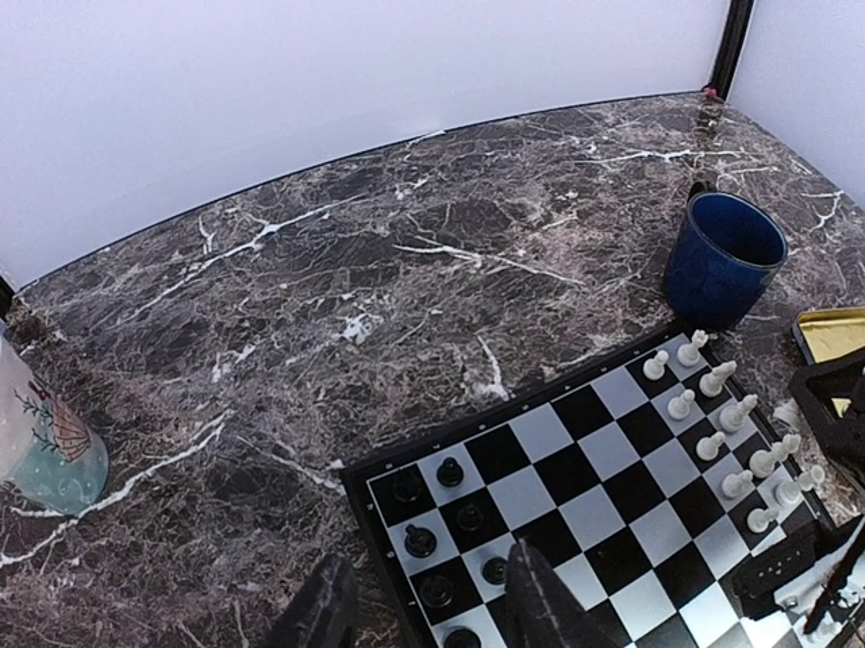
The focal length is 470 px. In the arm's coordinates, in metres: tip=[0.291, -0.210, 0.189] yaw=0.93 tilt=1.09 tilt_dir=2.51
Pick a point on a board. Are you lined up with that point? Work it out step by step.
Board: at (581, 469)
Where the gripper would land if lowered vertically: (437, 612)
Gap right in the picture ~ 0.090 m
Gap up in the picture ~ 0.080 m
Picture right, in the arm's axes = (cos(yaw), sin(yaw)) = (cos(0.93), sin(0.93)) = (0.598, 0.802)
Picture up, in the arm's axes = (-sin(yaw), cos(yaw)) = (-0.802, 0.598)
Move = gap right * picture right + gap up * picture up = 0.090 * (0.598, 0.802) + 0.080 * (-0.802, 0.598) = (-0.010, 0.120) m
Goal = tip + move = (0.291, -0.210) + (-0.010, 0.120) = (0.281, -0.090) m
Length of the move = sqrt((-0.010)**2 + 0.120**2) = 0.120 m
Lined up (within 0.02 m)? 0.120 >= 0.02, so no
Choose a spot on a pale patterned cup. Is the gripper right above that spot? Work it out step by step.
Pale patterned cup: at (52, 458)
Where the gripper would land if lowered vertically: (437, 612)
Gap right in the picture ~ -0.250 m
Gap up in the picture ~ 0.062 m
Picture right, in the arm's axes = (cos(yaw), sin(yaw)) = (cos(0.93), sin(0.93)) = (0.598, 0.802)
Picture up, in the arm's axes = (-sin(yaw), cos(yaw)) = (-0.802, 0.598)
Move = gap right * picture right + gap up * picture up = -0.250 * (0.598, 0.802) + 0.062 * (-0.802, 0.598) = (-0.199, -0.163) m
Goal = tip + move = (0.291, -0.210) + (-0.199, -0.163) = (0.092, -0.373) m
Length of the move = sqrt((-0.199)**2 + (-0.163)**2) = 0.257 m
Lined up (within 0.02 m)? 0.257 >= 0.02, so no
